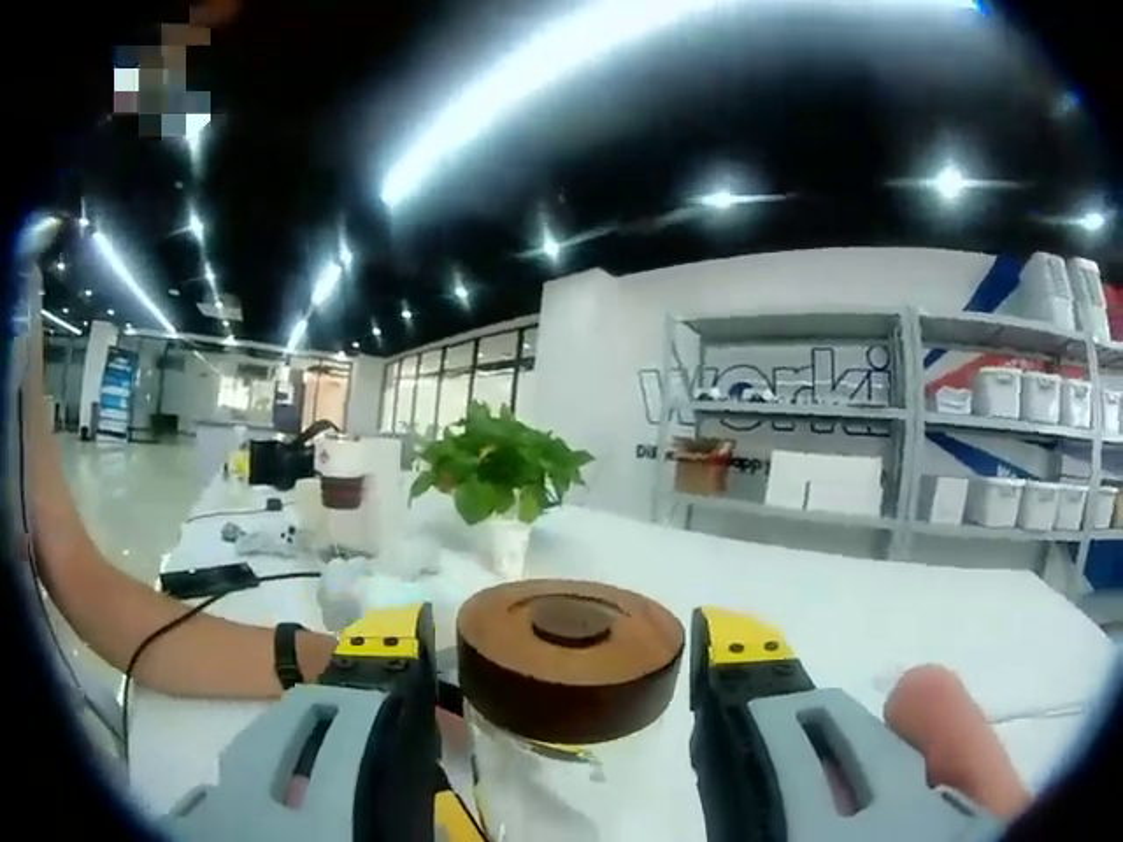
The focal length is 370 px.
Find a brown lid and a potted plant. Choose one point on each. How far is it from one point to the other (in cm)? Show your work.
Brown lid: pixel (567, 662), depth: about 8.4 cm
Potted plant: pixel (504, 469), depth: about 69.5 cm
Offset across the image: about 13.4 cm
Depth offset = 69.5 - 8.4 = 61.1 cm
Total distance = sqrt(offset across the image^2 + depth offset^2) = sqrt(13.4^2 + 61.1^2) = 62.6 cm
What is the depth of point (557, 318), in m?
3.497
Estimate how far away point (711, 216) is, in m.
2.487
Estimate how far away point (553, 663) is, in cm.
8.2
